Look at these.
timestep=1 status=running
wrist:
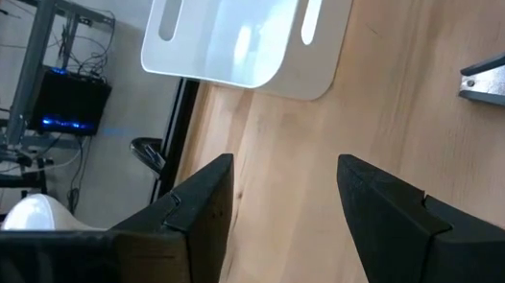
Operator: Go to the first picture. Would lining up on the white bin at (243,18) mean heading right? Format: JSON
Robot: {"result": false}
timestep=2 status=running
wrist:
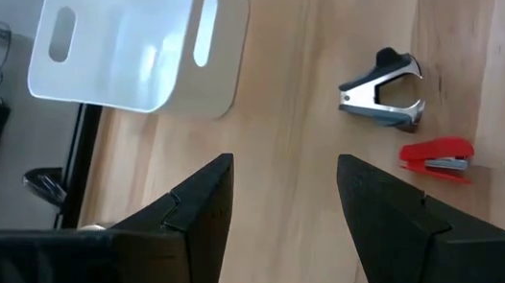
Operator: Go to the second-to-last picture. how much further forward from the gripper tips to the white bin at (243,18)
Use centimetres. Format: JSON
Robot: {"result_cm": 27.5}
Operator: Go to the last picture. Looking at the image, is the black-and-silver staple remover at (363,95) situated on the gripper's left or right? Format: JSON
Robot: {"result": "right"}
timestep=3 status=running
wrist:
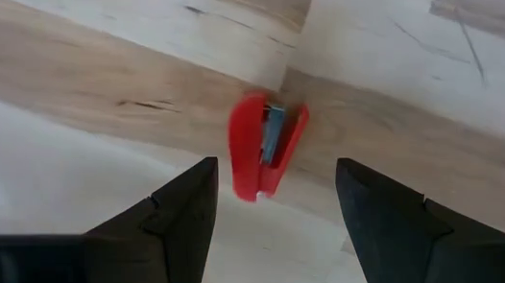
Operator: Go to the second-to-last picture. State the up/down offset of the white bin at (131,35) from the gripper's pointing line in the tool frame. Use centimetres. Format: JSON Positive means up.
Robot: {"up_cm": 2.5}
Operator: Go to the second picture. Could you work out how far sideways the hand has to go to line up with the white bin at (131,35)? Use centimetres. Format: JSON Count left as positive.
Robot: {"left_cm": 15.6}
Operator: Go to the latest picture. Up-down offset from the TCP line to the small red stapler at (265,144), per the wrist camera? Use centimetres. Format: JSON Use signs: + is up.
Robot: {"up_cm": 1.0}
